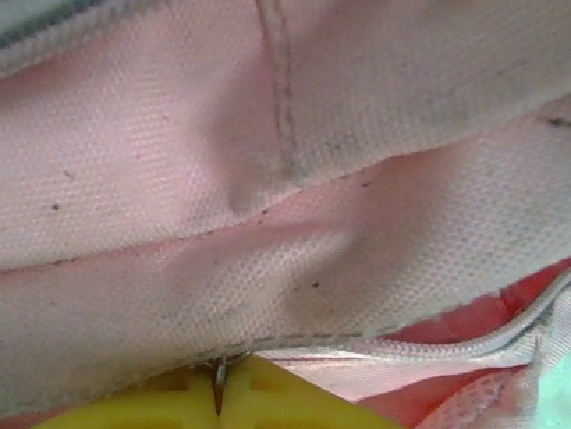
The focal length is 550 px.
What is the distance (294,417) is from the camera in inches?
2.94

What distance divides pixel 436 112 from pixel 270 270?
0.030 m

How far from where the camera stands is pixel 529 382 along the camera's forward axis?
4.83 inches

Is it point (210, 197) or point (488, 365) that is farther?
point (488, 365)

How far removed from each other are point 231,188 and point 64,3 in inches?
1.22

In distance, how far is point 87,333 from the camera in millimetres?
75

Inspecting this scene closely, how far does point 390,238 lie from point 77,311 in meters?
0.045

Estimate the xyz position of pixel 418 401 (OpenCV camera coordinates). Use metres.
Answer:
(0.028, 0.040, 0.123)

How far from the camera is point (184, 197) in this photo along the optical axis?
0.072 m

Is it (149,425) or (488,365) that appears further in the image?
(488,365)

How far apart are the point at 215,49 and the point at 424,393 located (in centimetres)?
8.7

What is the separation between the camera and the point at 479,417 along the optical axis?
12.5 centimetres

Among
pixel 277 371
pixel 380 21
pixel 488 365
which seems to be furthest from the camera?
pixel 488 365

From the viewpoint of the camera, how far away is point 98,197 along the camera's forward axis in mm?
68

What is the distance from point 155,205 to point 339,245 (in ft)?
0.089

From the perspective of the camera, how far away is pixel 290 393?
0.260 feet

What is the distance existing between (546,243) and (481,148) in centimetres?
1.6

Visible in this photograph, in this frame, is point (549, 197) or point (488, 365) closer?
point (549, 197)

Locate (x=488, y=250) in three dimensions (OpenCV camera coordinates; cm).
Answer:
(2.7, 0.5, 7.8)

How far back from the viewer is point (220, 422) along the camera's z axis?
0.231 ft

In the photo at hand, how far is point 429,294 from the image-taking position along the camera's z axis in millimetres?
80

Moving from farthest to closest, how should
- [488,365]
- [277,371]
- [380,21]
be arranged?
[488,365]
[277,371]
[380,21]

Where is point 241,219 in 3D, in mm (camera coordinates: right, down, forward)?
(-6, 1, 76)
